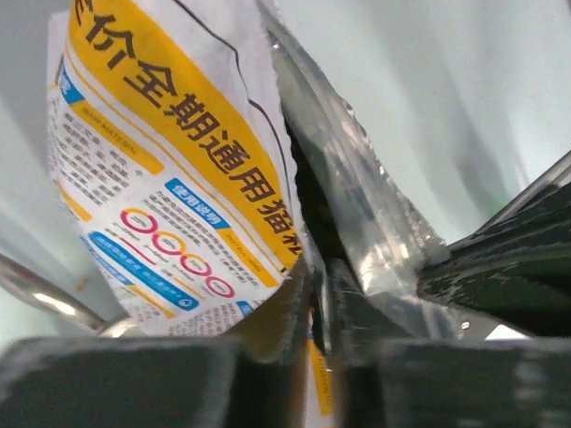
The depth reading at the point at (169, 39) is 0.134 m.
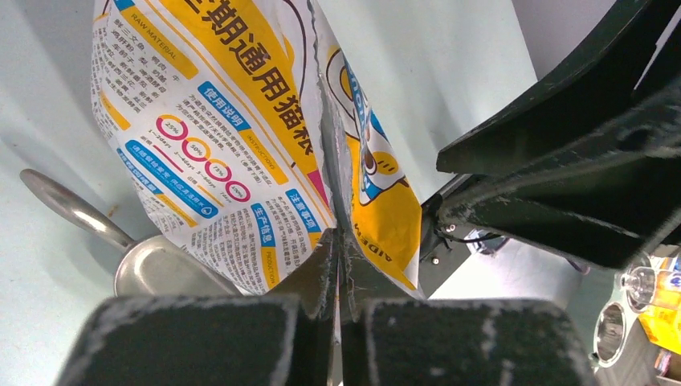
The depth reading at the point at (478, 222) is 0.166 m.
